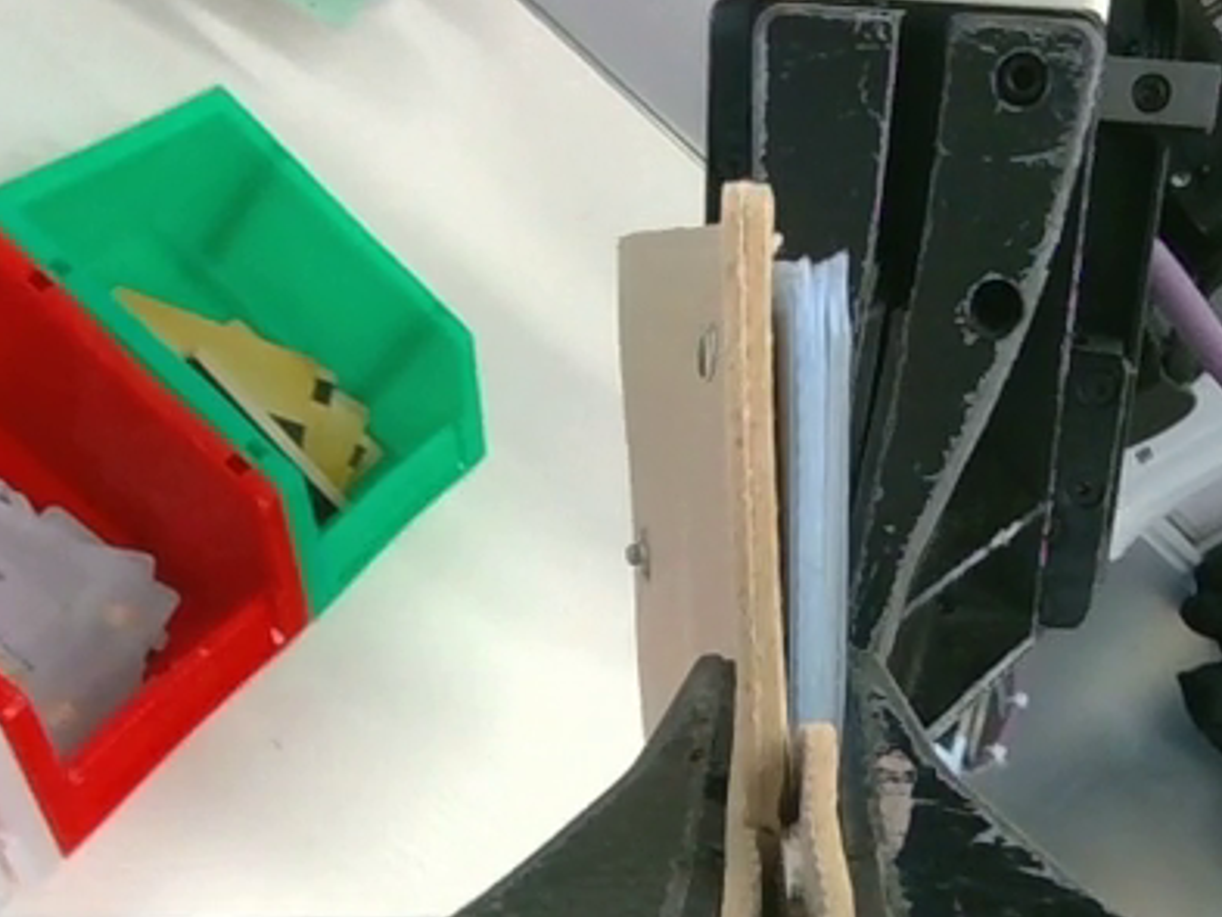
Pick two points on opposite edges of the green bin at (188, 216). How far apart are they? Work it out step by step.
Real span ≈ 17.9 cm
Edges: (117, 138), (421, 508)
Span in the image = √((421 - 117)² + (508 - 138)²) = 479 px
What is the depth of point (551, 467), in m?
0.66
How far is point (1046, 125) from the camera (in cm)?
19.2
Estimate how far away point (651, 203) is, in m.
0.81
